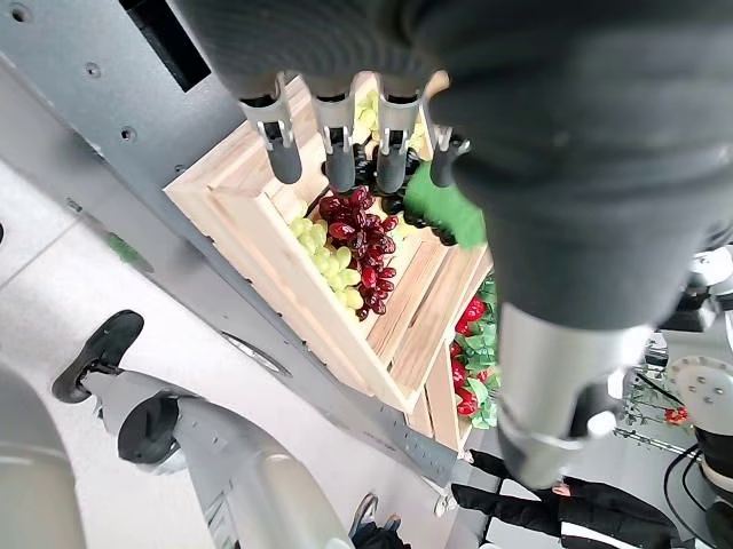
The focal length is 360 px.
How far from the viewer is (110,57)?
0.286 m

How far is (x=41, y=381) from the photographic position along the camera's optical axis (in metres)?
0.716

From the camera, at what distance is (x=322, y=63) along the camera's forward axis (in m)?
0.080

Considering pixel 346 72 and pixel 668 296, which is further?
pixel 346 72

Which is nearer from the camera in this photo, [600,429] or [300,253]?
[600,429]

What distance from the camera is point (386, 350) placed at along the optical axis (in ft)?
1.887

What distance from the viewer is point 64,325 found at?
732mm

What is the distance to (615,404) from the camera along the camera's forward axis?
0.244 ft

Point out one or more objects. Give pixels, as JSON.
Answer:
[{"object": "crate", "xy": [258, 217]}]

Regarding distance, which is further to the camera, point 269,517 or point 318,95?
point 269,517

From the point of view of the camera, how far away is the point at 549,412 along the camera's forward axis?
0.077 metres

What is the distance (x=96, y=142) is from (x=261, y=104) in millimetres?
261

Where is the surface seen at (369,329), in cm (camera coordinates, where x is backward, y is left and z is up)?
(-59.2, 1.0, -5.8)

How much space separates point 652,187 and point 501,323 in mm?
36

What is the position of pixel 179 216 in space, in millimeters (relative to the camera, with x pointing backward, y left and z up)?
(-366, 200, 81)

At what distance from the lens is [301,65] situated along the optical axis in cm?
8.2

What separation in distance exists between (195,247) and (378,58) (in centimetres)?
37.4

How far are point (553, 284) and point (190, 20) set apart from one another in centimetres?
9.1
